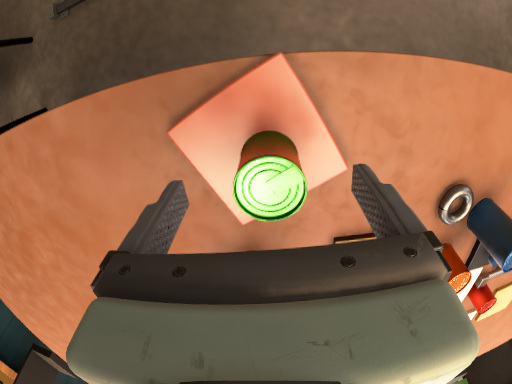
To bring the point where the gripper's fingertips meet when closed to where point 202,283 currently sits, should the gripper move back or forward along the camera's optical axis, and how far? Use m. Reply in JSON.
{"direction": "back", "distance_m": 0.096}

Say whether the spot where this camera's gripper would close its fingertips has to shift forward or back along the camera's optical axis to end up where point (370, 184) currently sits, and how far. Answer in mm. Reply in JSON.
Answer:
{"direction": "back", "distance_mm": 35}

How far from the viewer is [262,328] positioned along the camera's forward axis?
0.053 m

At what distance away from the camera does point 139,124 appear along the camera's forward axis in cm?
23.1

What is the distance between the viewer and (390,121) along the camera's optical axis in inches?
8.65

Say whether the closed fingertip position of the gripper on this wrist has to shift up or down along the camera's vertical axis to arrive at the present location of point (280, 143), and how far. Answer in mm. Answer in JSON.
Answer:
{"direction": "up", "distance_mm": 33}

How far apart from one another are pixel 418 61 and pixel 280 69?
13.8 cm

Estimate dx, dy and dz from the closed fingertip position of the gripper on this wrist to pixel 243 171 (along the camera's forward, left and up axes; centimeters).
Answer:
(1.3, 1.6, 1.0)

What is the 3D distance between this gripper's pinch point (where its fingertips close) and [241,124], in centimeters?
8.0

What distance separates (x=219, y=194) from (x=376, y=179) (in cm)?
16.1

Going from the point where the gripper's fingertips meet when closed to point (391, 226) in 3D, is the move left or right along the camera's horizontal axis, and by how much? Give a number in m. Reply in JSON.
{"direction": "right", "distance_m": 0.052}

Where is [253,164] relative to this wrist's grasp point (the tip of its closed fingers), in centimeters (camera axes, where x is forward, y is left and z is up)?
(1.0, 0.9, 1.4)

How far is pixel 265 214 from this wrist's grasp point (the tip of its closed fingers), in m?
0.038

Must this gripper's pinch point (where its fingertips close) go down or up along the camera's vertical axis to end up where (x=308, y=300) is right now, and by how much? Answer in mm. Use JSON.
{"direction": "down", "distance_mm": 33}

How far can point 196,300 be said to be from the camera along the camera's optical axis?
0.063 m

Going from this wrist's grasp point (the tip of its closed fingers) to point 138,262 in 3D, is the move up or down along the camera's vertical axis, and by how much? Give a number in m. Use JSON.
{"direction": "down", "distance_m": 0.028}

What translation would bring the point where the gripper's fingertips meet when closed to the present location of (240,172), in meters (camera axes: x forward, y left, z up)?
(0.013, 0.019, 0.009)

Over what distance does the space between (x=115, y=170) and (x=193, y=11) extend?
82.9 cm

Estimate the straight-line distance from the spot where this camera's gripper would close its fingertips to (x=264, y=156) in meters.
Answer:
0.019

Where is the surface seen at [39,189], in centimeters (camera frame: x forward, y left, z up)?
(27.7, 31.7, 0.4)
